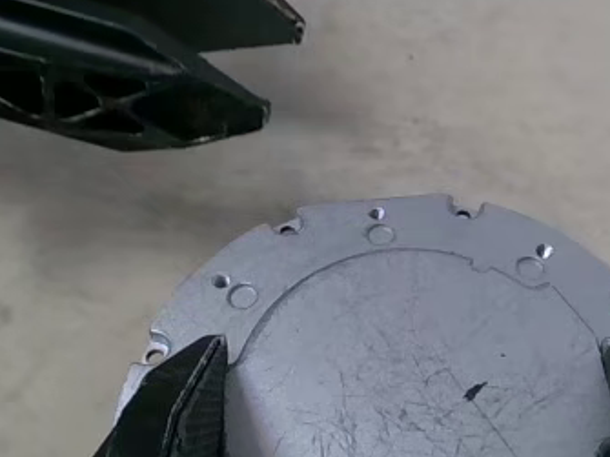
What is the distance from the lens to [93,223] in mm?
173

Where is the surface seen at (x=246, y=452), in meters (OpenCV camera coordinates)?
(-0.008, 0.031, 0.098)

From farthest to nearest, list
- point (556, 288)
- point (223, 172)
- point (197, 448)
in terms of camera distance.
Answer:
point (223, 172), point (556, 288), point (197, 448)

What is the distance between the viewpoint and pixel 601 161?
0.177m

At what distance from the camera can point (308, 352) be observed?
4.21 inches

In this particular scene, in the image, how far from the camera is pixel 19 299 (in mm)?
161

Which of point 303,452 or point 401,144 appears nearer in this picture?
point 303,452

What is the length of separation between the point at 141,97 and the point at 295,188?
0.063 m

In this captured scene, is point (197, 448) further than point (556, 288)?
No

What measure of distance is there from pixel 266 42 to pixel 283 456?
10.7 cm

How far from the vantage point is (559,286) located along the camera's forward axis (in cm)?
11.2

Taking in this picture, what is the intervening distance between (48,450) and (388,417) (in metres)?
0.073

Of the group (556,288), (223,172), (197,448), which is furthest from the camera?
(223,172)

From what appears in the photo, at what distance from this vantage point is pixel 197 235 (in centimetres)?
17.0

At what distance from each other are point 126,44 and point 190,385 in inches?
2.33

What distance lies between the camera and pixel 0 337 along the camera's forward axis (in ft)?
0.510

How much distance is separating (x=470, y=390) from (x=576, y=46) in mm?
137

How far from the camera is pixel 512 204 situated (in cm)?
17.0

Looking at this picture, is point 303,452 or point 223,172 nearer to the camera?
point 303,452

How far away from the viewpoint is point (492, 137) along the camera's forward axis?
7.22 inches

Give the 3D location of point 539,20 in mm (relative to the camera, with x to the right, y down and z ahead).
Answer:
(69, -61, 210)

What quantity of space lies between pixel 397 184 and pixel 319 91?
39mm

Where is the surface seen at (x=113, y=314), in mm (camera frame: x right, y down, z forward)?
(-41, 19, 157)
